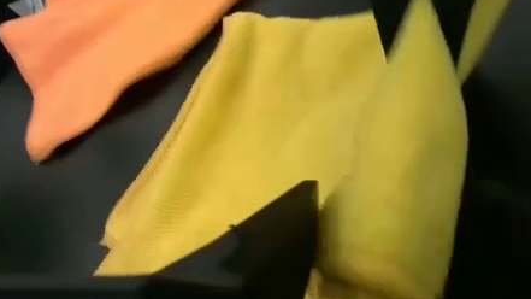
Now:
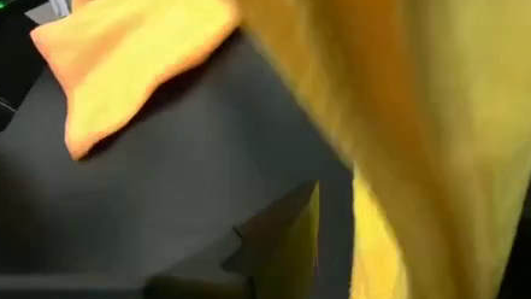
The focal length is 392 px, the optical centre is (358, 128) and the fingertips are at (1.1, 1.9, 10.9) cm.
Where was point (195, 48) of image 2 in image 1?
[170, 48]
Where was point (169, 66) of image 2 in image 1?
[141, 66]
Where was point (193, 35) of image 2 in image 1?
[169, 33]
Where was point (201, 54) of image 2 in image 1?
[175, 55]
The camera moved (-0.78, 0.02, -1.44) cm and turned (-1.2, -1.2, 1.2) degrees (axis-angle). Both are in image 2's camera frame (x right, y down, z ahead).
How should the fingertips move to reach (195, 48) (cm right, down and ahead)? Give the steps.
Same point in image 1: (170, 48)
Lens distortion: small, but the point shifts too little to triangulate reliably
Depth ≈ 29.1 cm
Right of the camera = (x - centre x) · depth / focal length = (195 - 358) · 29.1 / 392 = -12.1 cm
Down from the camera = (y - centre y) · depth / focal length = (48 - 128) · 29.1 / 392 = -5.9 cm
Offset = (right, down, depth) - fingertips = (-12.1, -5.9, 29.1) - (1.1, 1.9, 10.9) = (-13.2, -7.8, 18.2) cm
Between the fingers? no
